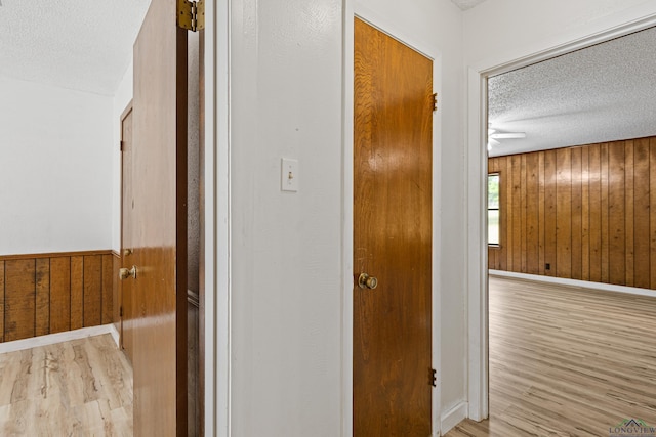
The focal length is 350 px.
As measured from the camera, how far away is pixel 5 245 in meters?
3.10

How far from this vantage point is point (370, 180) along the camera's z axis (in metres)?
1.54

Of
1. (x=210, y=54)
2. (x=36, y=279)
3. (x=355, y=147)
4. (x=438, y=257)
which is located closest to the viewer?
(x=210, y=54)

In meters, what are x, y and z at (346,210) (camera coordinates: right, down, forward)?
(0.08, -0.03, 1.39)

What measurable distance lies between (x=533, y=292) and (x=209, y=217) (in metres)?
6.21

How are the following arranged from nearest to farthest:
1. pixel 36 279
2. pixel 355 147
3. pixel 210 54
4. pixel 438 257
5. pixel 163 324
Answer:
1. pixel 210 54
2. pixel 163 324
3. pixel 355 147
4. pixel 438 257
5. pixel 36 279

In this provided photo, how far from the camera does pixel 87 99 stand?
137 inches

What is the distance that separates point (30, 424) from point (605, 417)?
11.2ft

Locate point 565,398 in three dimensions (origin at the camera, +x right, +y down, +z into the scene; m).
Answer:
(1.59, 1.21, 2.32)

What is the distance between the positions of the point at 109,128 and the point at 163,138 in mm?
2987

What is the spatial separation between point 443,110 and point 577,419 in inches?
79.3

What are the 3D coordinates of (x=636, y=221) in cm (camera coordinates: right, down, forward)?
(495, 5, 555)

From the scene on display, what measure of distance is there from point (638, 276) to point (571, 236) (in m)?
1.11

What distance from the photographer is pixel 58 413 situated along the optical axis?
213cm

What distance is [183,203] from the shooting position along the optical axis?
1126 mm

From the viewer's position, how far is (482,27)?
2006mm

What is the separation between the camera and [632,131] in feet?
16.9

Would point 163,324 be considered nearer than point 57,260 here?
Yes

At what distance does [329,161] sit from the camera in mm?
1222

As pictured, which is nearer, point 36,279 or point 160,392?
point 160,392

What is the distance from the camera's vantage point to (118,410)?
7.19 feet

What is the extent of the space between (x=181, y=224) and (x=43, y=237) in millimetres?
3096

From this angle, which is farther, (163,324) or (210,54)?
(163,324)
